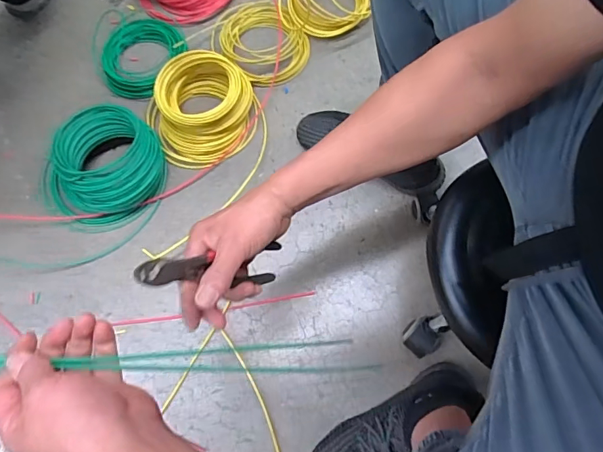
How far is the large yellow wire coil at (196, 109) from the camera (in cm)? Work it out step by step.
Edges: (199, 49), (199, 168)
Real size ≈ 23.1 cm
Size in the image = 168 - 49 = 119 px
Focal length ≈ 450 px
Distance from the camera = focal length × real size / size in the image = 450 × 23.1 / 119 = 87.4 cm
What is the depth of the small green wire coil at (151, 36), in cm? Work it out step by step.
Edges: (165, 21), (111, 91)
Real size ≈ 18.8 cm
Size in the image = √((165 - 111)² + (91 - 21)²) = 88 px
Distance from the camera = focal length × real size / size in the image = 450 × 18.8 / 88 = 96.1 cm
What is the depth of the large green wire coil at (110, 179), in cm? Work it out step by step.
Edges: (44, 171), (168, 170)
Real size ≈ 23.1 cm
Size in the image = √((168 - 44)² + (171 - 170)²) = 124 px
Distance from the camera = focal length × real size / size in the image = 450 × 23.1 / 124 = 83.8 cm
